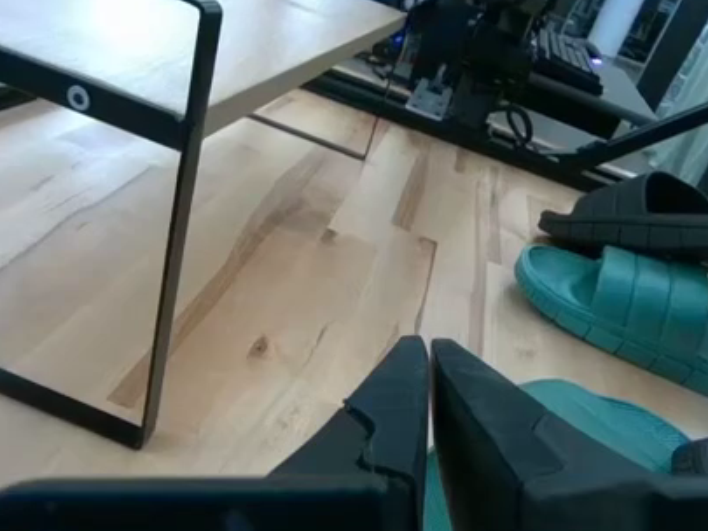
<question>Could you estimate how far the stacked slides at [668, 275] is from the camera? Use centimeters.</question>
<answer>42 cm</answer>
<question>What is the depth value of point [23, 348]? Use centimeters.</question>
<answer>28 cm</answer>
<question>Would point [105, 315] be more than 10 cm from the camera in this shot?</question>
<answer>yes</answer>
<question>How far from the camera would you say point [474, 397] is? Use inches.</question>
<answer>3 in</answer>
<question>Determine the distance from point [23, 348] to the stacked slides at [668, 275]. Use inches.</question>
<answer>17 in</answer>
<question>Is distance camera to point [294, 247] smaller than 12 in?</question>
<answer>no</answer>
